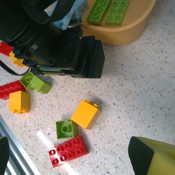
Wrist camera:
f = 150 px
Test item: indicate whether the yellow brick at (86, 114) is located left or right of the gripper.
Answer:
right
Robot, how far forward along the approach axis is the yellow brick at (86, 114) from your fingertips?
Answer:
12.5 cm
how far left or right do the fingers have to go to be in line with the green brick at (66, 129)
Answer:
0.3 cm left
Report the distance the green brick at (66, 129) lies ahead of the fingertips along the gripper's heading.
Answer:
13.3 cm
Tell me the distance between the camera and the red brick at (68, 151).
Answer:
24.3 cm
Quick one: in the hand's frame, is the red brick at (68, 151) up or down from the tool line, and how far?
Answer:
12.7 cm down
